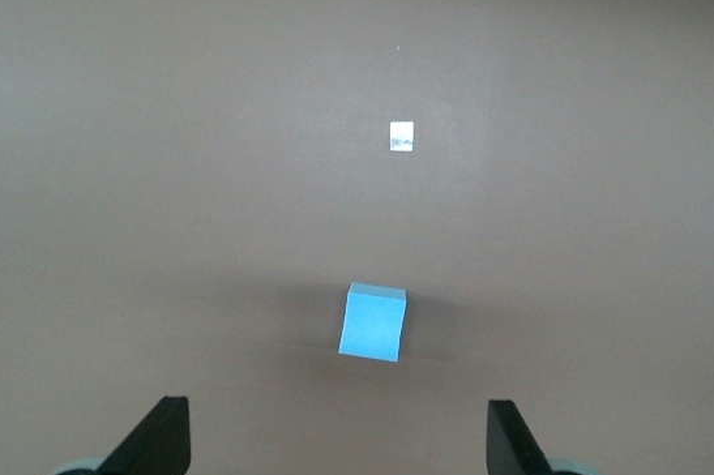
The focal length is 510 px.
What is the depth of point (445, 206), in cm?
53.7
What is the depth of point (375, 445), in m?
0.555
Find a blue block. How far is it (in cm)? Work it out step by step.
Position in the image: (375, 309)
Edge pixels: (345, 317), (402, 326)
Size in the image = sqrt((402 - 345)**2 + (326 - 317)**2) = 58 px
True size ~ 5.6 cm
Distance from the camera = focal length * true size / size in the image = 510 * 5.6 / 58 = 49.2 cm
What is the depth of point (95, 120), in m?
0.538
